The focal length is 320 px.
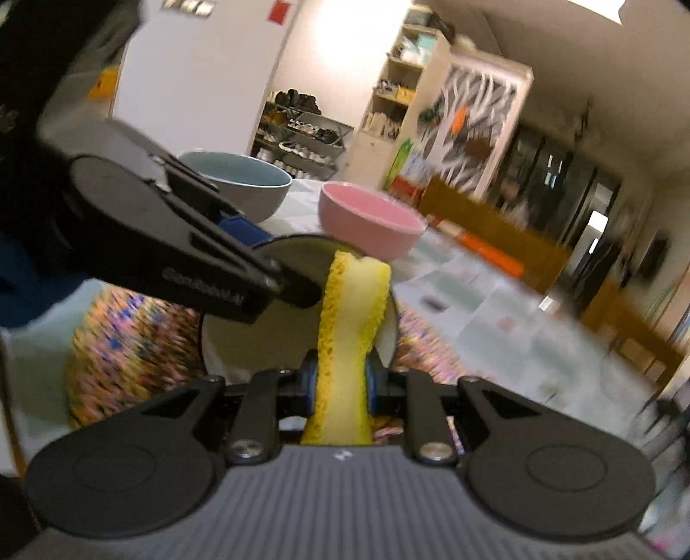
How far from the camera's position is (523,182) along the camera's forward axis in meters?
4.456

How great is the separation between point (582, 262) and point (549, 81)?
8.894 ft

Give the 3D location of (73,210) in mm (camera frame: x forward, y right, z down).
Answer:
(60, -68, -18)

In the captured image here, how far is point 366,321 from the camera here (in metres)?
0.131

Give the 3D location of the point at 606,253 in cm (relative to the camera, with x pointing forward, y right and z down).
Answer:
(341.1, 381.0, -38.1)

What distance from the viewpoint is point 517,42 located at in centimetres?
244.2

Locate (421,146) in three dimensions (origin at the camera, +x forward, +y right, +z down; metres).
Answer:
(2.650, 0.742, -1.207)

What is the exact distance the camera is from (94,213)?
0.207ft

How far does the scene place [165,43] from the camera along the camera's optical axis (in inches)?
38.66

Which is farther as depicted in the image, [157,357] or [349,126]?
[349,126]

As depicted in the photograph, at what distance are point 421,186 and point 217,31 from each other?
1913 mm

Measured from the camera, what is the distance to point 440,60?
2208mm

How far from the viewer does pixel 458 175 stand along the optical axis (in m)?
2.557

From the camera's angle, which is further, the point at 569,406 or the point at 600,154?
the point at 600,154

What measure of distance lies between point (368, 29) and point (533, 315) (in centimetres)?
294.0

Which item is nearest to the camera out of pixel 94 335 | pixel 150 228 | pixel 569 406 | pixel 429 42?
pixel 150 228

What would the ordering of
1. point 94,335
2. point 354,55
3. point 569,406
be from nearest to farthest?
point 94,335 → point 569,406 → point 354,55

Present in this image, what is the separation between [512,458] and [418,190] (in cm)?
260.0

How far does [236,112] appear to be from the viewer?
1.511 metres

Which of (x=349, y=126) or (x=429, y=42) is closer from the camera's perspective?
(x=429, y=42)

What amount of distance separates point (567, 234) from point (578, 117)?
6.778ft

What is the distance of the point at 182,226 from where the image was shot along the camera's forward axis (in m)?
0.097

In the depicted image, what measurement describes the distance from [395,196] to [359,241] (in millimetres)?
2333
